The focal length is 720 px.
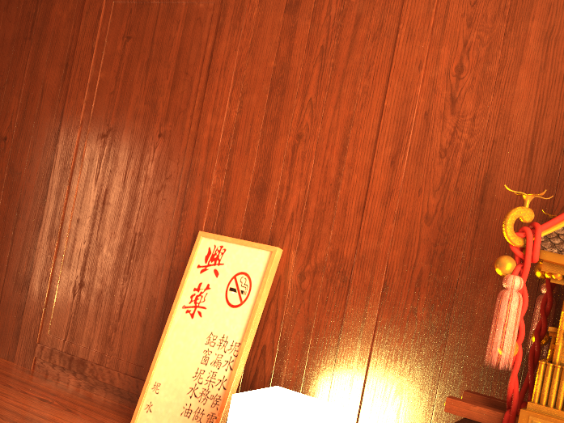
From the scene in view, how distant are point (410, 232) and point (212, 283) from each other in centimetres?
80

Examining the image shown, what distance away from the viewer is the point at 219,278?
277cm

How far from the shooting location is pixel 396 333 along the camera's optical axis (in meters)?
2.46

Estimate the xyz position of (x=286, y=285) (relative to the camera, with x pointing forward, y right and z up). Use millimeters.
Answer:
(2702, 15, -282)

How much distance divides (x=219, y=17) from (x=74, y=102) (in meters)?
0.85

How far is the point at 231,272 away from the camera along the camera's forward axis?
9.02 feet

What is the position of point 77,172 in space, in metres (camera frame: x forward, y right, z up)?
(3.32, -0.94, 0.18)

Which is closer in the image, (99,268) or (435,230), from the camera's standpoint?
(435,230)

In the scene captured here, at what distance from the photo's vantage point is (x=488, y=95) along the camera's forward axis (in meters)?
2.40

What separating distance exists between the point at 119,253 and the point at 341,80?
1.24 metres

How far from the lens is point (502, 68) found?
239 cm

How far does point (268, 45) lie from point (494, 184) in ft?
3.55

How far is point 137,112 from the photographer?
10.5ft

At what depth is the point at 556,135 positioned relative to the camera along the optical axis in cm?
228

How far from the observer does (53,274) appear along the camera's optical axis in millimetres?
3319

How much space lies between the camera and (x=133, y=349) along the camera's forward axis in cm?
304

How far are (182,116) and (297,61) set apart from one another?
1.89 ft

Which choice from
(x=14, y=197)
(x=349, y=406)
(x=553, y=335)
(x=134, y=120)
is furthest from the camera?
(x=14, y=197)

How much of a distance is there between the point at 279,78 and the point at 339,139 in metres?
0.38

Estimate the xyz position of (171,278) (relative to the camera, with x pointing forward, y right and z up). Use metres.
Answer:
(2.97, -0.46, -0.28)

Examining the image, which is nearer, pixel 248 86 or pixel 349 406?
pixel 349 406

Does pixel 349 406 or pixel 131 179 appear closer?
pixel 349 406

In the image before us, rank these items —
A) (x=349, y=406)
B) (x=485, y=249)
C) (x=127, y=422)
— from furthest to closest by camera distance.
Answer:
(x=127, y=422) > (x=349, y=406) > (x=485, y=249)
